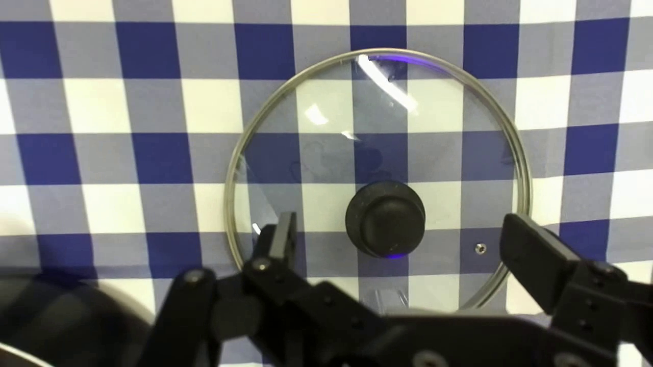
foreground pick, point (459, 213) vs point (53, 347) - Point (53, 347).
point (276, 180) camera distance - 304 millimeters.
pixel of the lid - (380, 171)
